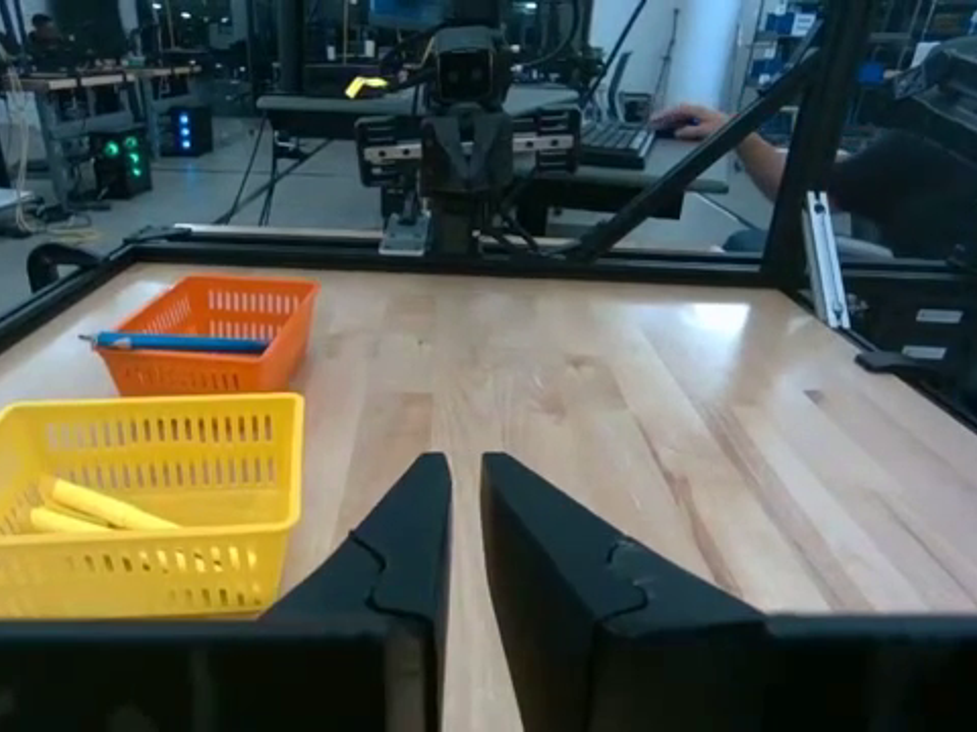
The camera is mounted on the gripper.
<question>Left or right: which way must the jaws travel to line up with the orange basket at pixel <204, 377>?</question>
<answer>Left</answer>
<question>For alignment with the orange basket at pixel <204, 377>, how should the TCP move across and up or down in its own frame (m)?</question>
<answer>0.14 m to the left, then 0.09 m down</answer>
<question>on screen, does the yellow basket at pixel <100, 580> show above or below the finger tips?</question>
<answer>Below</answer>
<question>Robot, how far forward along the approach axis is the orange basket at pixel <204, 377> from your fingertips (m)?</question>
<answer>0.28 m</answer>
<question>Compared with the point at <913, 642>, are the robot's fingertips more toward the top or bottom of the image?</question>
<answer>Top</answer>
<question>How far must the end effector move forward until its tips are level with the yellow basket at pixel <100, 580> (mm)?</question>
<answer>125 mm</answer>
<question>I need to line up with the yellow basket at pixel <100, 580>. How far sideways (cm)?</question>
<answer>14 cm to the left</answer>
